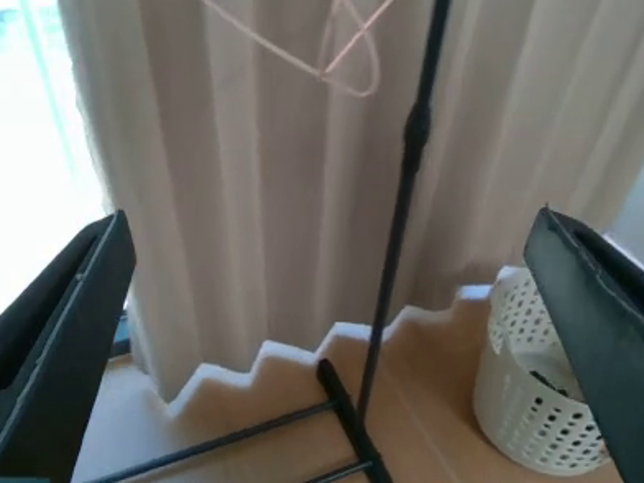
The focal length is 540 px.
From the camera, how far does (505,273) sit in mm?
1612

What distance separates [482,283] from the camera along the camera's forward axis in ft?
5.277

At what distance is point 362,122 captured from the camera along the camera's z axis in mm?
1071

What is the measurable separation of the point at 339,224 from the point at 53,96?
63.0cm

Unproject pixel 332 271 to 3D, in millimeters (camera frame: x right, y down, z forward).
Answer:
(23, 72, 1280)

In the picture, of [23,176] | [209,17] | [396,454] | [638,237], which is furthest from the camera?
[638,237]

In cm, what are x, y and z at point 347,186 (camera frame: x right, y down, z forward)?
(5.3, -11.8, 116.1)

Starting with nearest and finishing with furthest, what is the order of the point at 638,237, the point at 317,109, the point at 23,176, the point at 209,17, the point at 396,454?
1. the point at 209,17
2. the point at 317,109
3. the point at 23,176
4. the point at 396,454
5. the point at 638,237

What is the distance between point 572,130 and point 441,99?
17.08 inches

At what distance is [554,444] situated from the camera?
1119 mm

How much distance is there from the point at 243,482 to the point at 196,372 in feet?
1.054

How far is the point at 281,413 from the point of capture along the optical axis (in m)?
1.306

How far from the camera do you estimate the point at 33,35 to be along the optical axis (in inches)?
35.81

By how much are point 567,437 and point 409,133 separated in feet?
2.464

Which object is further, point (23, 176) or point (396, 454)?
point (396, 454)

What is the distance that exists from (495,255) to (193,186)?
36.44 inches

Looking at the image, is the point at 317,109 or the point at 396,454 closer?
the point at 317,109

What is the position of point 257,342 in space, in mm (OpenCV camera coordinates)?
(-164, 253, 1335)

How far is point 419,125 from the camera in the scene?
69.8cm

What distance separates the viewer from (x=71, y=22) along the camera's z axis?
668 millimetres

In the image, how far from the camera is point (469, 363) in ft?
4.775

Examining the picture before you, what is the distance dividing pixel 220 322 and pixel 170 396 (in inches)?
8.89

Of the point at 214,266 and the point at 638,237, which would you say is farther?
the point at 638,237
